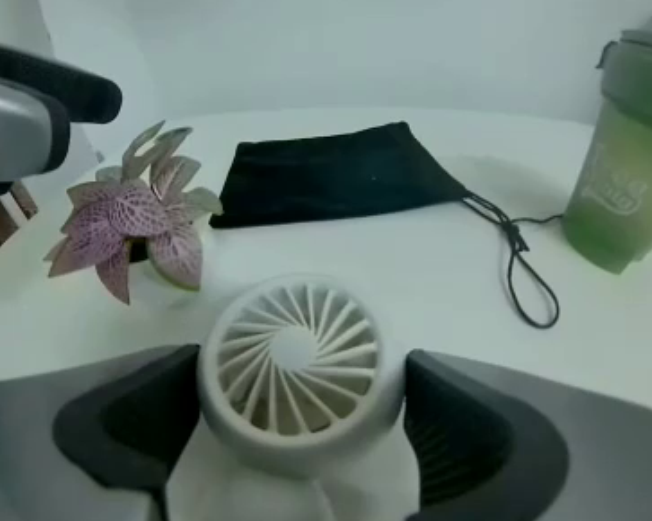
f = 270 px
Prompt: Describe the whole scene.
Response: A small white fan sits between the dark-tipped jaws of a gripper, over a white table. Behind it are a plant with pink-veined leaves, a black drawstring pouch and a green bottle with a lid. The wall behind the table is plain and pale.

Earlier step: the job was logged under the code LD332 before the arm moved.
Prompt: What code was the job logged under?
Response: LD332

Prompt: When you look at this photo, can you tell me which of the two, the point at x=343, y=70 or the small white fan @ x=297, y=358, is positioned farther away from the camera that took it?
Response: The point at x=343, y=70, by depth.

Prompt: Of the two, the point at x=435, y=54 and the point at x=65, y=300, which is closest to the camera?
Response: It's the point at x=65, y=300.

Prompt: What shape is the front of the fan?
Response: Round, like a circle

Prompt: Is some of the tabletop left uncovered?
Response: Yes, parts of the tabletop are bare.

